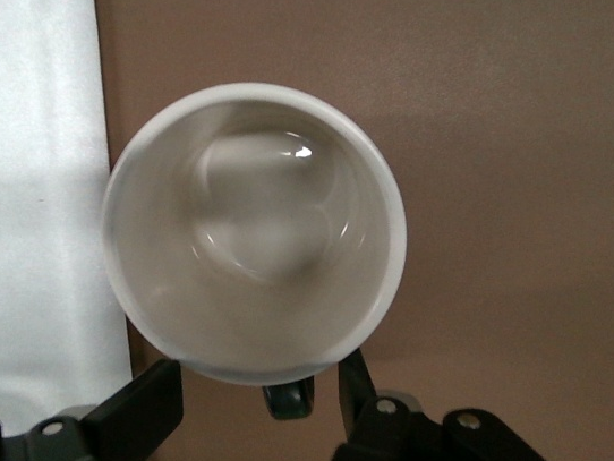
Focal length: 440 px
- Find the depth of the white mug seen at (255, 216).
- 205mm
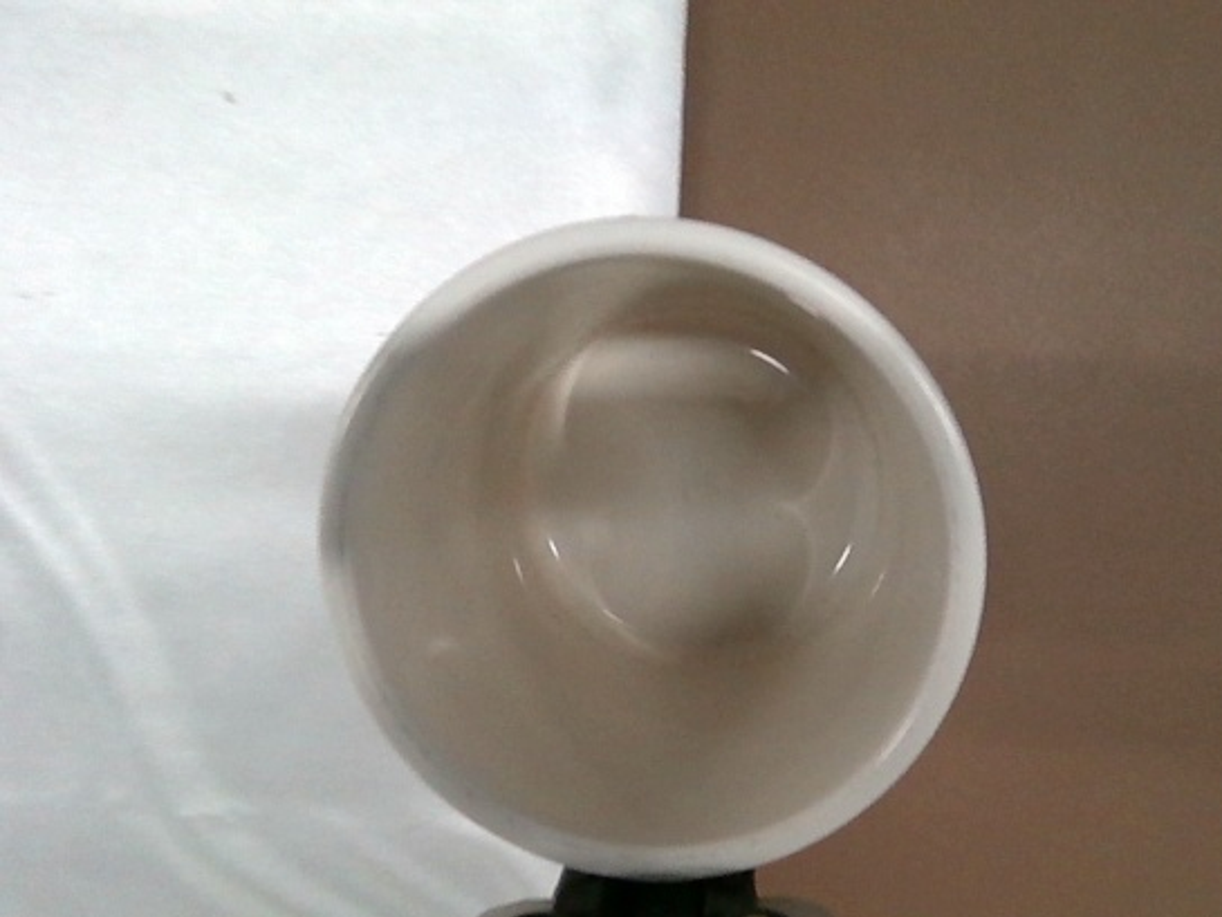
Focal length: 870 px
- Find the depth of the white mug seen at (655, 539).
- 202mm
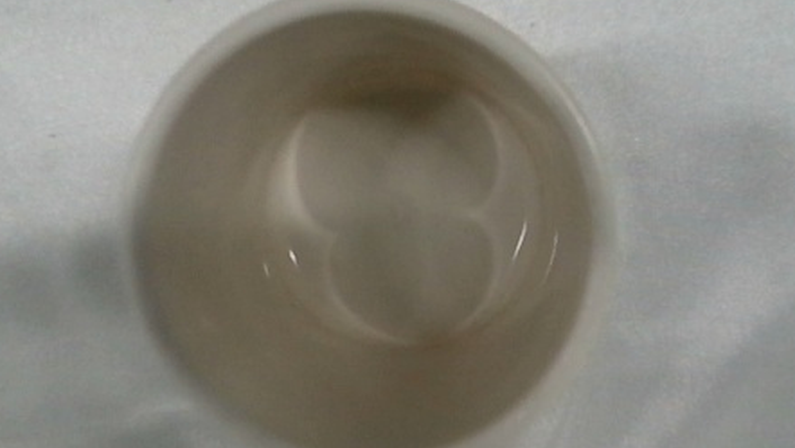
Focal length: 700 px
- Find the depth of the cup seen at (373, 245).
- 207mm
